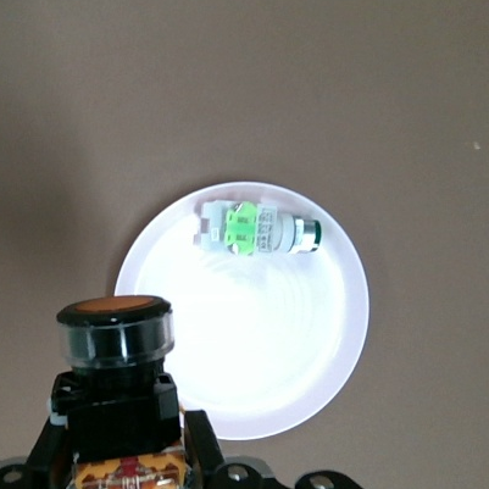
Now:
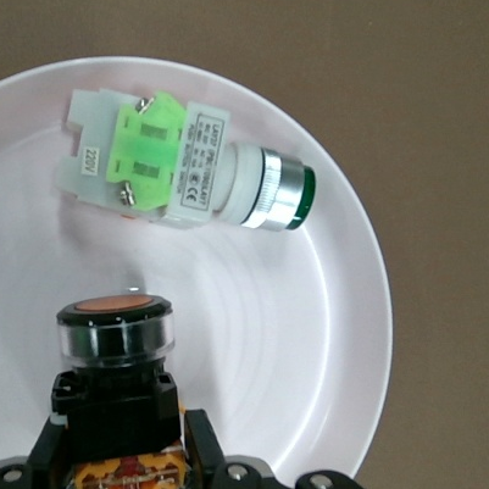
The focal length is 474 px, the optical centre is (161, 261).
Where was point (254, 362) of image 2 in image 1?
[301, 317]
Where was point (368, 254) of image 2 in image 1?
[354, 257]
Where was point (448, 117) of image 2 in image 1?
[396, 174]
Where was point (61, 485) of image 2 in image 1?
on the gripper
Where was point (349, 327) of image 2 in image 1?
[348, 294]
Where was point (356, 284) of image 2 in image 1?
[350, 273]
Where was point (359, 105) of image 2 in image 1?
[344, 177]
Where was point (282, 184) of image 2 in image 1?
[305, 232]
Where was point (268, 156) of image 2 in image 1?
[297, 220]
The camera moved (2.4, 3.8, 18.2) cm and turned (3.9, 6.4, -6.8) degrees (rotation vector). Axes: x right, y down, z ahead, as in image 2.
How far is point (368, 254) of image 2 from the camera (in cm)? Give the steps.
In image 1: (354, 257)
Lens distortion: small
Corrected for the turn = (354, 257) rotated by (-3.9, -6.4, 6.8) degrees = (293, 308)
Disparity in x = 293 − 368 = -75 px
Pixels from centre = 293 − 161 = 132 px
Depth = (focal length × move right − pixels from centre × move ahead) ÷ disparity = (474 × 2.4 − 132 × 18.2) ÷ (-75) = (1137.6 − 2402.4) ÷ (-75) = -1264.8 ÷ (-75) = 16.9 cm
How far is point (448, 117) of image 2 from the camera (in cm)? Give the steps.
In image 1: (396, 174)
Lens distortion: small
Corrected for the turn = (396, 174) rotated by (-3.9, -6.4, 6.8) degrees = (338, 234)
Disparity in y = 234 − 117 = 117 px
Pixels from centre = 234 − 261 = -27 px
Depth = (focal length × move down − pixels from centre × move ahead) ÷ disparity = (474 × 3.8 − (-27) × 18.2) ÷ 117 = (1801.2 − (-491.4)) ÷ 117 = 2292.6 ÷ 117 = 19.6 cm
